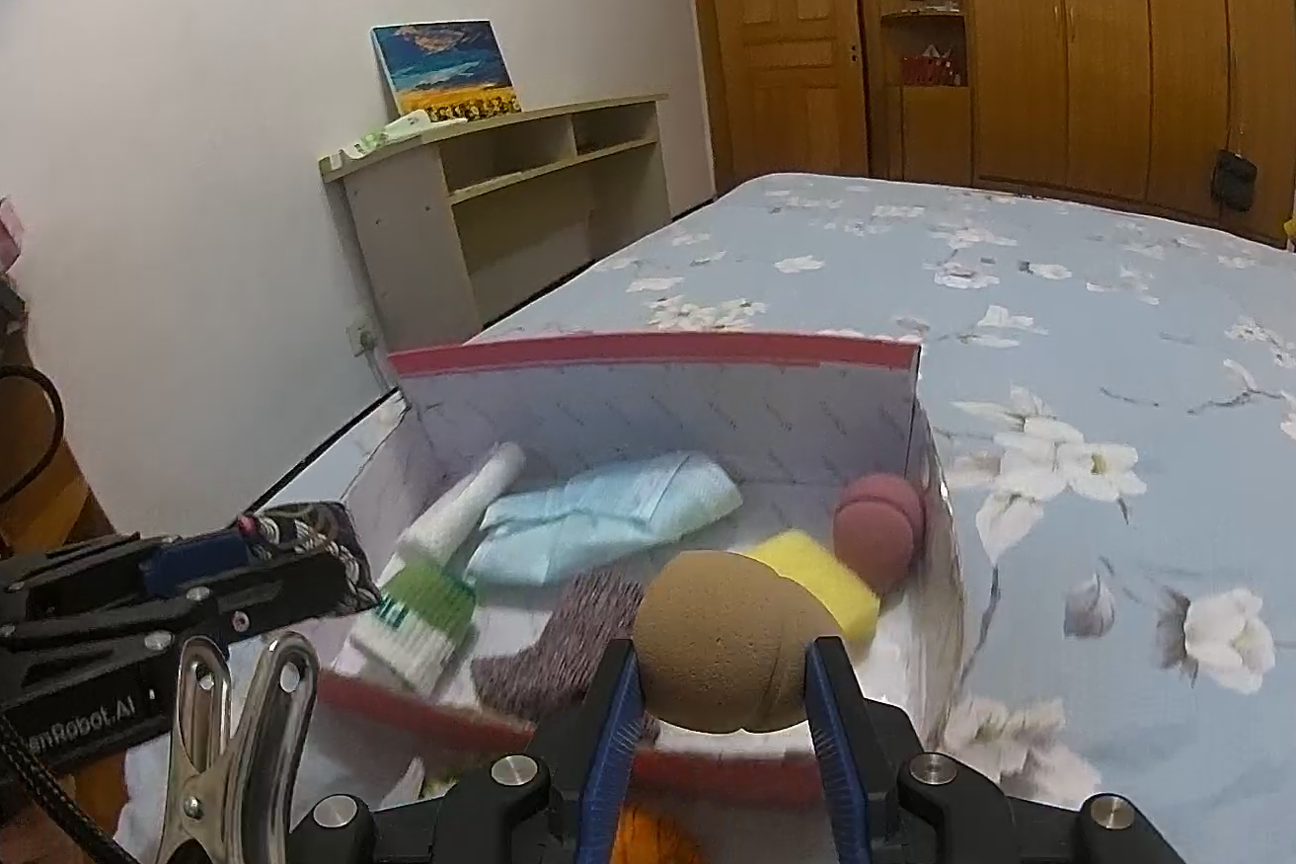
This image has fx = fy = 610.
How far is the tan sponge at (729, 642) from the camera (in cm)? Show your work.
Physical span ≈ 3.7 cm
Opposite edges: (694, 730), (761, 563)
Span in pixels = √((761 − 694)² + (730 − 563)²) = 180 px
Depth = focal length × physical span ÷ span in pixels = 610 × 3.7 ÷ 180 = 12.5 cm
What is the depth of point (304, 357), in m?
1.201
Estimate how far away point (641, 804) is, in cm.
19.0
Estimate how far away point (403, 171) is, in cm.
107.7
